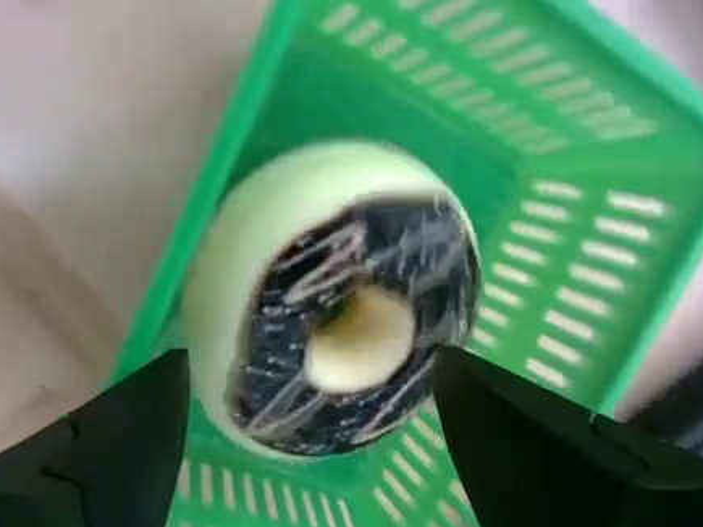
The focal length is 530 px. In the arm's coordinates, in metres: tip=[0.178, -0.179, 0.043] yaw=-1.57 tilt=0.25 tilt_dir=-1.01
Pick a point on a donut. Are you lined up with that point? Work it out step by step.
Donut: at (286, 366)
Spot straight below the gripper: (312, 359)
Gap right in the image ≈ -0.006 m
Gap up in the image ≈ -0.001 m
Image right, in the arm's axes = (cos(yaw), sin(yaw)) = (cos(-1.57), sin(-1.57)) = (0.001, -1.000)
Image up, in the arm's axes = (-sin(yaw), cos(yaw)) = (1.000, 0.001)
Move = gap right · image right + gap up · image up = -0.006 · (0.001, -1.000) + (-0.001) · (1.000, 0.001) = (-0.001, 0.006) m
Target = tip + move = (0.178, -0.179) + (-0.001, 0.006) = (0.177, -0.173) m
Length of the move = √((-0.001)² + 0.006²) = 0.006 m
Lined up (within 0.02 m)? 0.006 < 0.02, so yes
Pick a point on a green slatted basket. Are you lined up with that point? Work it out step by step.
Green slatted basket: at (592, 159)
Spot straight below the gripper: (312, 359)
Gap right in the image ≈ 0.081 m
Gap up in the image ≈ 0.045 m
Image right, in the arm's axes = (cos(yaw), sin(yaw)) = (cos(-1.57), sin(-1.57)) = (0.001, -1.000)
Image up, in the arm's axes = (-sin(yaw), cos(yaw)) = (1.000, 0.001)
Move = gap right · image right + gap up · image up = 0.081 · (0.001, -1.000) + 0.045 · (1.000, 0.001) = (0.045, -0.081) m
Target = tip + move = (0.178, -0.179) + (0.045, -0.081) = (0.223, -0.260) m
Length of the move = √(0.045² + (-0.081)²) = 0.093 m
Lined up (within 0.02 m)? 0.093 ≥ 0.02, so no
